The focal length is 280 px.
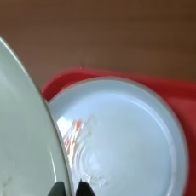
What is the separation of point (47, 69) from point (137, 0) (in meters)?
0.159

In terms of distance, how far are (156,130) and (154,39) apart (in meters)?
0.120

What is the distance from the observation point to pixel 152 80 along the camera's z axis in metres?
0.320

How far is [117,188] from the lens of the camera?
0.299 meters

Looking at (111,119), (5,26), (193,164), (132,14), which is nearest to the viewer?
(193,164)

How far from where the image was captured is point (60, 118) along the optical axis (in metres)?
0.350

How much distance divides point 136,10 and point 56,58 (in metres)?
0.129

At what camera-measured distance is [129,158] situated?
305mm

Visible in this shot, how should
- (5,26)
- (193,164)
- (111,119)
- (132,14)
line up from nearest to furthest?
(193,164), (111,119), (132,14), (5,26)

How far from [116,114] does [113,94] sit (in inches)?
0.98

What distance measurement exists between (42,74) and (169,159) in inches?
8.30

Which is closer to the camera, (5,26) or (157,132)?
(157,132)

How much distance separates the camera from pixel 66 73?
36.7 centimetres

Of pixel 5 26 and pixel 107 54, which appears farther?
pixel 5 26

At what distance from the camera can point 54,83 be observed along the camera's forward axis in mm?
371

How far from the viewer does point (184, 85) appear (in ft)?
1.000

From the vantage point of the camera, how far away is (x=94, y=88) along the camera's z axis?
34.3 centimetres

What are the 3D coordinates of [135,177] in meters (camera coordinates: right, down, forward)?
(0.039, 0.083, 0.296)

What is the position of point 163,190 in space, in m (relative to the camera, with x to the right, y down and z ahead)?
(0.063, 0.091, 0.279)

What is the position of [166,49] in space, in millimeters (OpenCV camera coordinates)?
(82, -59, 342)

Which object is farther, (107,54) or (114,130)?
(107,54)

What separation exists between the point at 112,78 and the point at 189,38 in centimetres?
10.1

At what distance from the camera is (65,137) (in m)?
0.340
